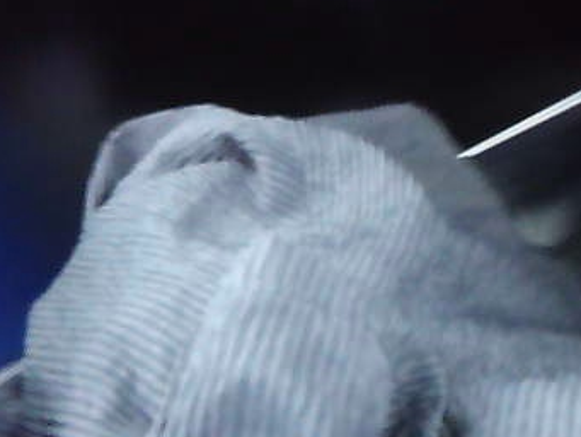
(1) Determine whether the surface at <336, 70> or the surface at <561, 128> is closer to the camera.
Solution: the surface at <336, 70>
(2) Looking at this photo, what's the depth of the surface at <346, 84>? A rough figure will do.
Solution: 28 centimeters
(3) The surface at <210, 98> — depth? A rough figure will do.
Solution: 27 centimeters
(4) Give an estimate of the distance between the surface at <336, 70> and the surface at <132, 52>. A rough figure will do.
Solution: 7 centimeters
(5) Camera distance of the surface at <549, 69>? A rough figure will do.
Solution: 31 centimeters
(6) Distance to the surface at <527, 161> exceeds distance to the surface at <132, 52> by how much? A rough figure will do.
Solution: 10 centimeters
